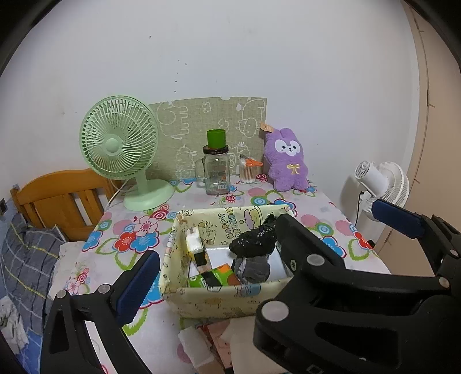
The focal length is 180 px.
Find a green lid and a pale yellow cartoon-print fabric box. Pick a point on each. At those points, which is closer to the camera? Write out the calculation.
Green lid: pixel (216, 137), depth ≈ 44.8 cm
Pale yellow cartoon-print fabric box: pixel (219, 225), depth ≈ 30.5 cm
Compare the depths: 30.5 < 44.8
Closer: pale yellow cartoon-print fabric box
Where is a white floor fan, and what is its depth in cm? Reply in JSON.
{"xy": [378, 179], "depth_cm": 54.4}
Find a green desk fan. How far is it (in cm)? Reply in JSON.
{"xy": [119, 131], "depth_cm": 30.6}
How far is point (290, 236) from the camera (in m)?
0.08
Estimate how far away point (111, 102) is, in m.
0.27
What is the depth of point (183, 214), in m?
0.29
